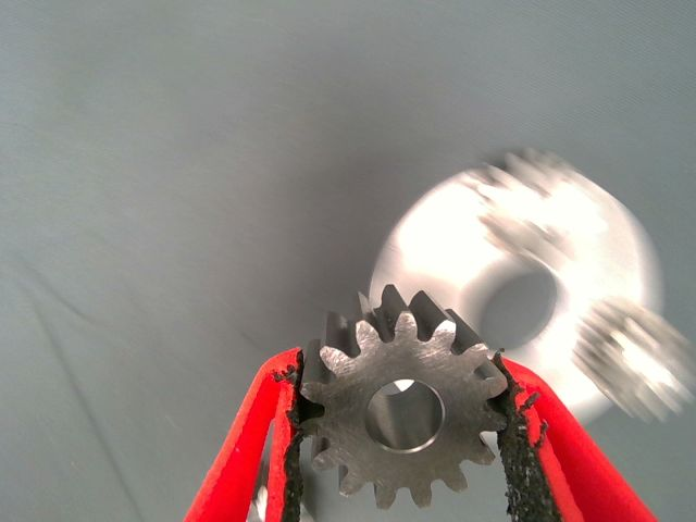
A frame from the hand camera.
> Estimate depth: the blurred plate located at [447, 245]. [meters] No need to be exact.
Maybe 0.19 meters.
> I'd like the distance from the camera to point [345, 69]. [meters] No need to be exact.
Somewhere near 0.18 meters.
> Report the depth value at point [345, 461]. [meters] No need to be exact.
0.09 meters, roughly.
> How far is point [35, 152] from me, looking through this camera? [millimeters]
174 millimeters.
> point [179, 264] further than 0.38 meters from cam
No.
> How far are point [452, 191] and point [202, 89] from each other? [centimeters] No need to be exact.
Somewhere around 12 centimeters.
